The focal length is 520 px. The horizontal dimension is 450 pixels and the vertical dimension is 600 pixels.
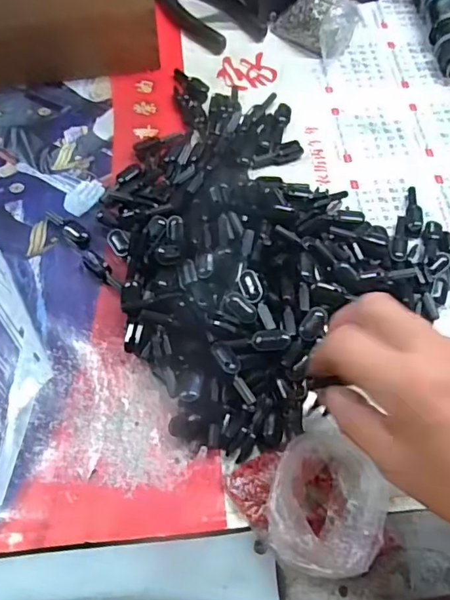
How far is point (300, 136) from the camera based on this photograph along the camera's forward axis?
1.461 ft

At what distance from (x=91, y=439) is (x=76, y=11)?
0.339 metres

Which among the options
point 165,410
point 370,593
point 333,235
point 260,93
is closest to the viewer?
point 370,593

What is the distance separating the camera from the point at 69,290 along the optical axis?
371mm

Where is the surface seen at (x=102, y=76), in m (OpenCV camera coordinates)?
(-0.113, -0.205, 0.479)

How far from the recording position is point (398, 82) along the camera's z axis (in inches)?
19.02

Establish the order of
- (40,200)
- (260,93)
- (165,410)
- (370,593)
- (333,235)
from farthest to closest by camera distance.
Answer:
(260,93) > (40,200) > (333,235) > (165,410) > (370,593)

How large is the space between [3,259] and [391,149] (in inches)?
12.88

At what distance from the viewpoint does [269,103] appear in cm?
45.6

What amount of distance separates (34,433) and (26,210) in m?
0.177

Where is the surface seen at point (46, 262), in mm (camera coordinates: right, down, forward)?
(-132, -28, 383)

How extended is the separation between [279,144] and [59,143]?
18.4 cm

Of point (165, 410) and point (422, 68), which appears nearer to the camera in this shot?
point (165, 410)

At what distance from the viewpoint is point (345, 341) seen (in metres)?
0.242

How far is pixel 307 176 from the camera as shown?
1.396ft

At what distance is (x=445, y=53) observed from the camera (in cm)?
47.6

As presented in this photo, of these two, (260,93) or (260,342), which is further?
(260,93)

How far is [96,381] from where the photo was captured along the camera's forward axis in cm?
33.7

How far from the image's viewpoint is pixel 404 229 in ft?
1.313

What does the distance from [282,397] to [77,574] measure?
0.498 feet

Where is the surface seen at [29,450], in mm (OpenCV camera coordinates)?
(-121, 93, 316)

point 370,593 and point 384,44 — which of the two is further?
point 384,44

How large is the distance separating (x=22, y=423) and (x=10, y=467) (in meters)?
0.027
